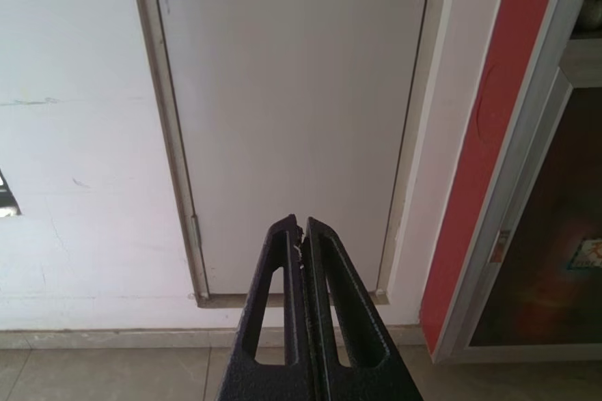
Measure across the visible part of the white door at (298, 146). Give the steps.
Physical size ≈ 49.4 cm
Opposite edges: (184, 146), (399, 146)
Size in pixels = 399 - 184 = 215 px
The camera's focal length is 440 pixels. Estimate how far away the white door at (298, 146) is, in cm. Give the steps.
Depth = focal length * physical size / size in pixels = 440 * 49.4 / 215 = 101.1 cm
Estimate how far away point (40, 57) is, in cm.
87.7
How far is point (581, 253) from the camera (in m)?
0.922
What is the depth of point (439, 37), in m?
0.841
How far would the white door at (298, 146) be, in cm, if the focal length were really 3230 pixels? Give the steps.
Depth = focal length * physical size / size in pixels = 3230 * 49.4 / 215 = 742.1 cm
